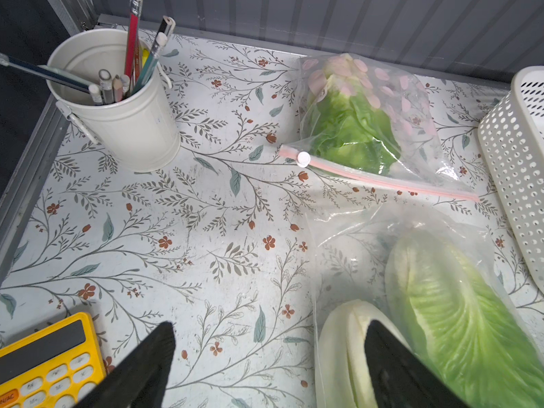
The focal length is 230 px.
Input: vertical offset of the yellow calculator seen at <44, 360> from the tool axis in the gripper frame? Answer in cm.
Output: down: 12.5cm
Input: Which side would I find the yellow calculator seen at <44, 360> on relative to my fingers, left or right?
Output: left
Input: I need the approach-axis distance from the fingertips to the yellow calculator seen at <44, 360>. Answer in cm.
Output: 6.3cm
